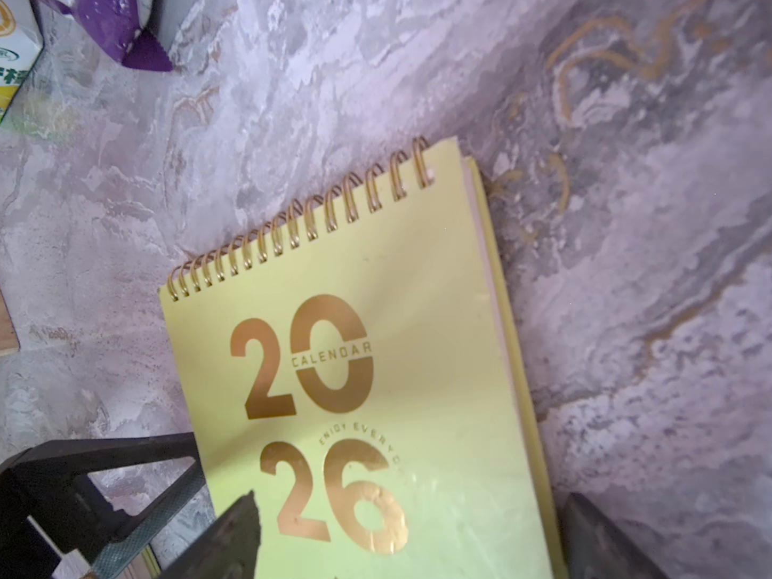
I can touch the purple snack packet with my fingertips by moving 118 mm to the left, 121 mm up and 112 mm forward.
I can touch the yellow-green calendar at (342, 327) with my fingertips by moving 20 mm to the left, 34 mm up and 36 mm forward.
